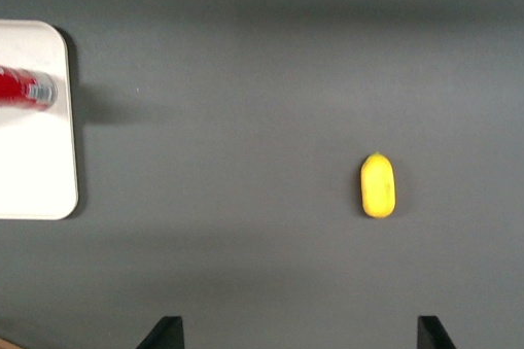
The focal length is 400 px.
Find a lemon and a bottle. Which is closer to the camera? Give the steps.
Lemon: pixel (377, 185), depth ~ 52.0 cm
Bottle: pixel (18, 88), depth ~ 47.0 cm
Compare the depths: 47.0 < 52.0
Answer: bottle
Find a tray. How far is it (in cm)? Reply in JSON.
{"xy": [33, 166], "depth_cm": 55.5}
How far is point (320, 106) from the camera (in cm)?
55.0
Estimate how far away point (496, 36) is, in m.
0.54
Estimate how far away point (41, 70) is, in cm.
53.6
